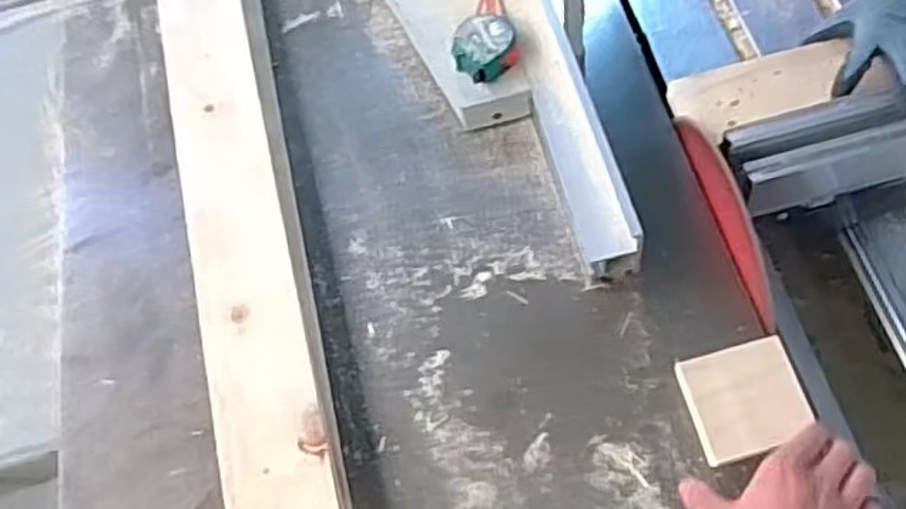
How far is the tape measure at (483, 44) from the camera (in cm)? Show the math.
Edge pixels: (483, 13), (483, 83)
Physical size ≈ 7.1 cm
Size in pixels = 83 - 13 = 70 px
Focal length ≈ 840 px
Distance = focal length * physical size / size in pixels = 840 * 7.1 / 70 = 85.2 cm
